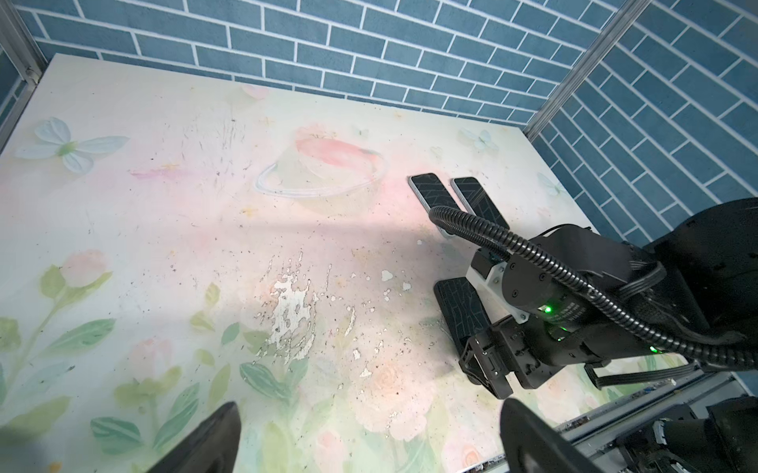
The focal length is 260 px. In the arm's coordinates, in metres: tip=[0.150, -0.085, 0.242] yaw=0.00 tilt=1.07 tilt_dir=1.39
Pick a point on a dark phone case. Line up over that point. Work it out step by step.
Dark phone case: pixel (464, 314)
Going straight down, the gripper lands at: (297, 436)
Offset right in the picture: about 0.227 m
Offset up in the picture: about 0.145 m
Picture right, in the arm's axes = (cos(yaw), sin(yaw)) = (cos(0.00), sin(0.00)) = (1.000, 0.000)
Picture up, in the arm's axes = (-sin(yaw), cos(yaw)) = (0.000, 1.000)
Move = offset right * picture right + offset up * picture up = 0.227 * (1.000, 0.000) + 0.145 * (0.000, 1.000) = (0.227, 0.145) m
Target = tip + move = (0.150, -0.085) + (0.227, 0.145) = (0.377, 0.060) m
Distance to move = sqrt(0.227^2 + 0.145^2) = 0.269 m
Lined up before the move (within 0.02 m)? 0.269 >= 0.02, so no
